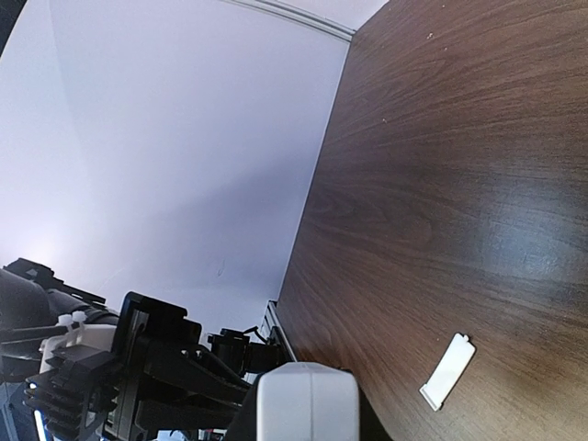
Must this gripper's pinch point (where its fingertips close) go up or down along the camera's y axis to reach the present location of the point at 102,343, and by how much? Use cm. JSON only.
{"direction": "down", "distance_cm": 1.9}

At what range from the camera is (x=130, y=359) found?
0.147 meters

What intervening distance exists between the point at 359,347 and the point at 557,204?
26.3 centimetres

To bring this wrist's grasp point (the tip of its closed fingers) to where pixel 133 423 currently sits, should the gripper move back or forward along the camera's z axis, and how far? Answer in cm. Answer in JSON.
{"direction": "forward", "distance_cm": 4.1}

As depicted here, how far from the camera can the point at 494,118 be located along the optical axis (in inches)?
8.65

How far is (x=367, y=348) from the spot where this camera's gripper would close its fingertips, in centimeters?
26.1

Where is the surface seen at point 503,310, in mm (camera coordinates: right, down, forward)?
(141, 63, 175)

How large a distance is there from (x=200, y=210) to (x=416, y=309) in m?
0.557

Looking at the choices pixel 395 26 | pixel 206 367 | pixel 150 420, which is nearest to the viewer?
pixel 150 420

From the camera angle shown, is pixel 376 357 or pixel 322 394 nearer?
pixel 322 394

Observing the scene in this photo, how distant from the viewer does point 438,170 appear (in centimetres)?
28.5

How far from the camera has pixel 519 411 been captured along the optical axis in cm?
13.4

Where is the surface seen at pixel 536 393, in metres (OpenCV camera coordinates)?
(0.144, 0.106, 0.129)

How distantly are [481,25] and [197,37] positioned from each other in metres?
0.642

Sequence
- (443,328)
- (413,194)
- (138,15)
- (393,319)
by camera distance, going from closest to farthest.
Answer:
(443,328) → (393,319) → (413,194) → (138,15)

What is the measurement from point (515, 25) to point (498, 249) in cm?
20.7

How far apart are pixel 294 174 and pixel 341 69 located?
0.991 ft

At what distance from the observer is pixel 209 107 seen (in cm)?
67.5

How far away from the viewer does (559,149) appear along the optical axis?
15.5cm

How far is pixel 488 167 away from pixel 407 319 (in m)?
0.156

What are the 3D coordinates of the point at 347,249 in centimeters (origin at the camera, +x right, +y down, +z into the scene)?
(7.0, 4.4, 44.0)

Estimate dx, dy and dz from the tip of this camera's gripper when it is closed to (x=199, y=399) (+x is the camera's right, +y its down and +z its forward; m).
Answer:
(-0.061, 0.054, 0.068)

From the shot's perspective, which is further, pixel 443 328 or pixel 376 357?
pixel 376 357

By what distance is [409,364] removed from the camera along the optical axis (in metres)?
0.251

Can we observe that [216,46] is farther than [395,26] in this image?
Yes

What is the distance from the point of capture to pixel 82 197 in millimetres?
628

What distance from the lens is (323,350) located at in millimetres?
423
